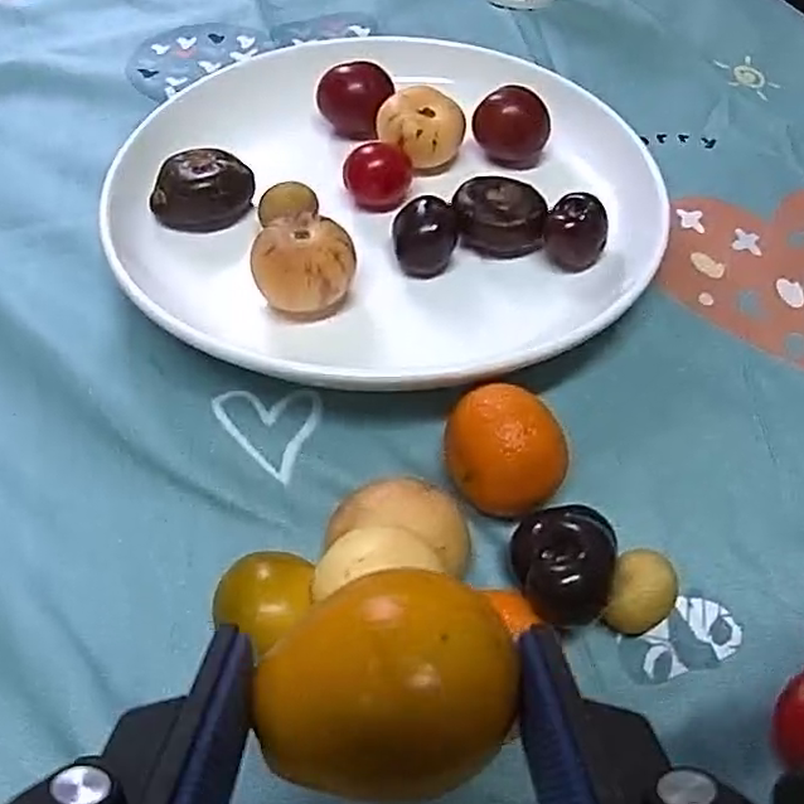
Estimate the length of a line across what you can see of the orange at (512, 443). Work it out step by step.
Physical size ≈ 3.9 cm
Edge pixels: (454, 480), (555, 417)
Apparent size = √((555 - 454)² + (480 - 417)²) = 119 px
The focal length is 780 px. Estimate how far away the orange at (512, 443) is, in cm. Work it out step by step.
Distance from the camera = focal length × physical size / apparent size = 780 × 3.9 / 119 = 25.6 cm
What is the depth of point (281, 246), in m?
0.29
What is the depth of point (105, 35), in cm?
46.5
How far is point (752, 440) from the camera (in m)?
0.29
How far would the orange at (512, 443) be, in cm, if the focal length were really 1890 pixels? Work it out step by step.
Distance from the camera = focal length × physical size / apparent size = 1890 × 3.9 / 119 = 61.9 cm
